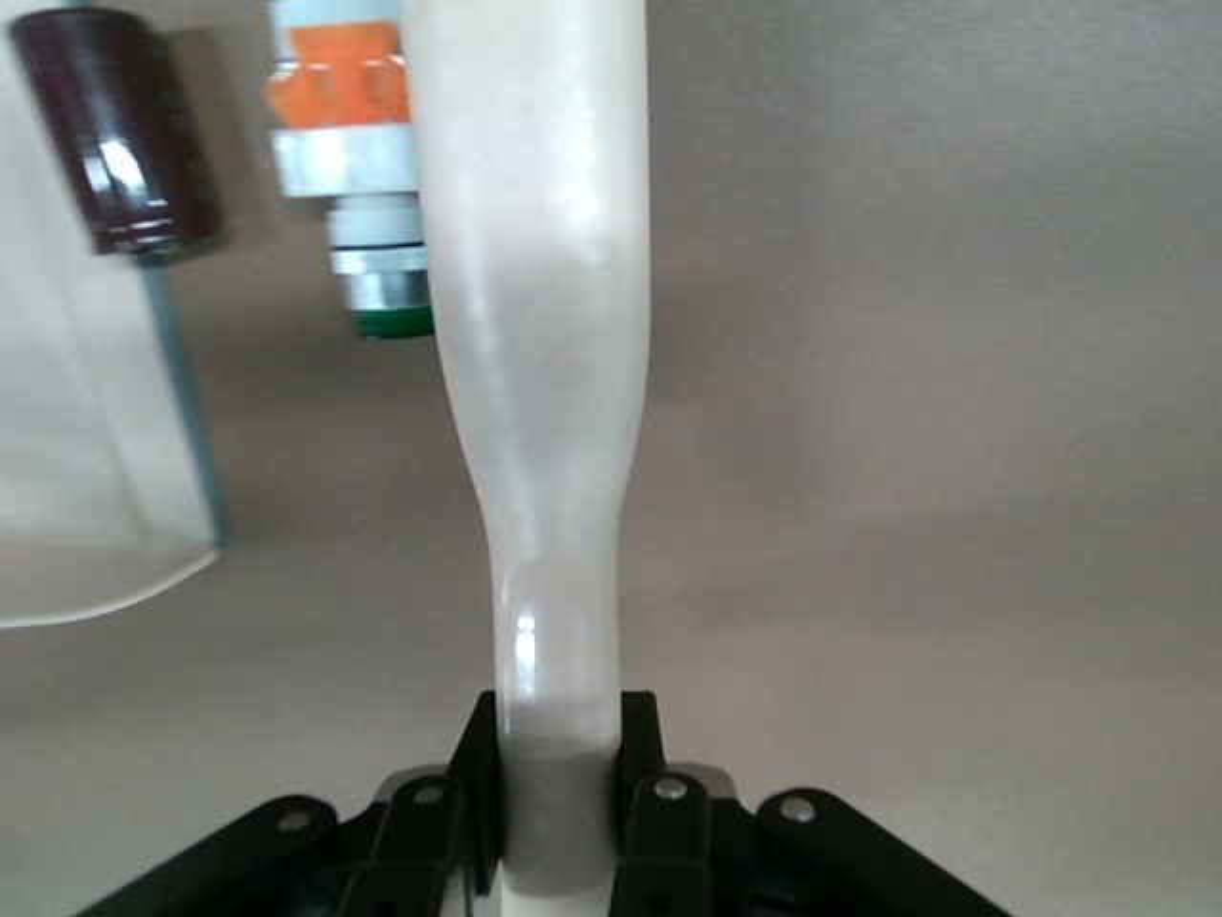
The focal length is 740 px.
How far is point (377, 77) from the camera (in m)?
0.138
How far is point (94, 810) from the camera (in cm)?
27.8
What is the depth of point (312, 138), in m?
0.142
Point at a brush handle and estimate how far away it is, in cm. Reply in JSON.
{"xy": [543, 383], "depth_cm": 12.0}
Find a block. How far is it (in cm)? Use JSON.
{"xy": [117, 132], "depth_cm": 16.3}
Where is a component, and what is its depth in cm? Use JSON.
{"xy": [344, 136], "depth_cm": 14.1}
